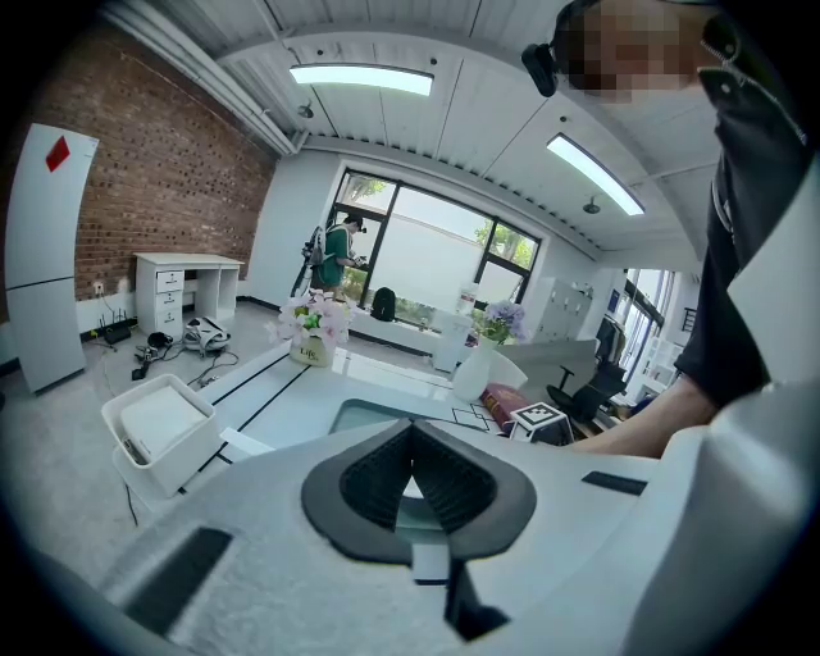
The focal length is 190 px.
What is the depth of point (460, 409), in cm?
51.7
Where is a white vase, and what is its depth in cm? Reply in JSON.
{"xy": [470, 379], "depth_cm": 55.9}
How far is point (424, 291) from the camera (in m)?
3.103
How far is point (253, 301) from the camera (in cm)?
280.2
